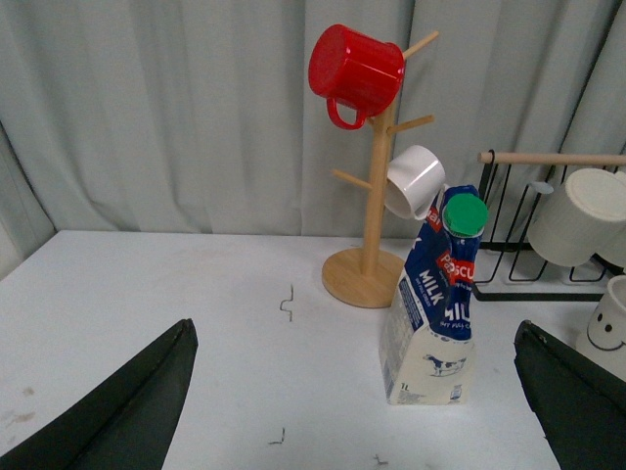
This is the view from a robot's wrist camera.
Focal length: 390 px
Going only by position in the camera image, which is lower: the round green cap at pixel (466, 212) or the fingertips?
The fingertips.
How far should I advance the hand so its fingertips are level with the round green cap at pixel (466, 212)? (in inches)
6.9 in.
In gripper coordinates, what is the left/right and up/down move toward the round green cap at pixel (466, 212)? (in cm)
10.2 cm right, then 5.3 cm down.
